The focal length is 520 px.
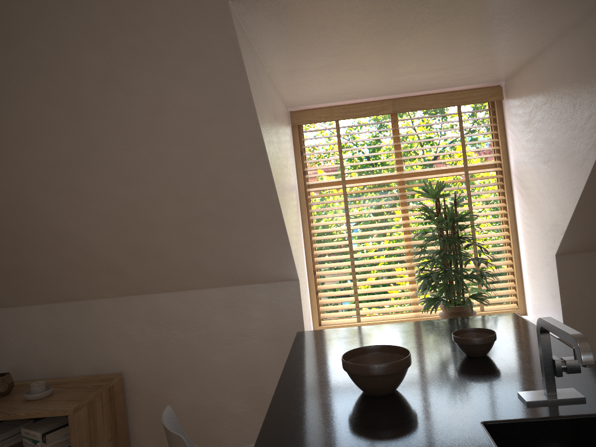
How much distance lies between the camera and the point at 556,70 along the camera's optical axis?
263cm

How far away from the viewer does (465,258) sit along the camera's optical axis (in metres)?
2.96

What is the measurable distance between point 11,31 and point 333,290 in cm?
258

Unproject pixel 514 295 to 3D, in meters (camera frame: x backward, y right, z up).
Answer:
(-3.54, 1.48, -0.64)

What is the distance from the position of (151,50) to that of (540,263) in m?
2.55

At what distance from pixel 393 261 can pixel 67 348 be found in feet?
7.18

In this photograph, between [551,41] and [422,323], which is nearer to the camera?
[422,323]

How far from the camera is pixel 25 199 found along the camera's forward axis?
7.95ft

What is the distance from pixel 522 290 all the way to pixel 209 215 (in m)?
2.24

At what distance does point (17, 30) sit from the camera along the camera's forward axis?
1.77 m

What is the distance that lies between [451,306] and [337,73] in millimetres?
1522

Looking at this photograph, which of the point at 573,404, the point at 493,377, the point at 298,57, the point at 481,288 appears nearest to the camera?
the point at 573,404

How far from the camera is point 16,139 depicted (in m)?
2.14

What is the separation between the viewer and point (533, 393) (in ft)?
4.51

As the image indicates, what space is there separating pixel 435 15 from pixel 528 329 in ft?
4.25

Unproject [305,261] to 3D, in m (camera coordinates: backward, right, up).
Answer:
(-3.57, 0.05, -0.41)

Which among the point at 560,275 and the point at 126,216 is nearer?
the point at 126,216

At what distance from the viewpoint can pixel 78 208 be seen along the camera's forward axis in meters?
2.48

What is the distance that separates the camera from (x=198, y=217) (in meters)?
2.56

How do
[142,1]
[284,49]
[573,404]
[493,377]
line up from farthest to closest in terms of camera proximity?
[284,49] → [142,1] → [493,377] → [573,404]

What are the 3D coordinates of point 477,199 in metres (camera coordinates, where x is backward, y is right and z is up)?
(-3.50, 1.22, 0.02)

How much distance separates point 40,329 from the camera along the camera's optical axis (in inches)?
124

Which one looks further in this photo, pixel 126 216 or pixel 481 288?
pixel 481 288
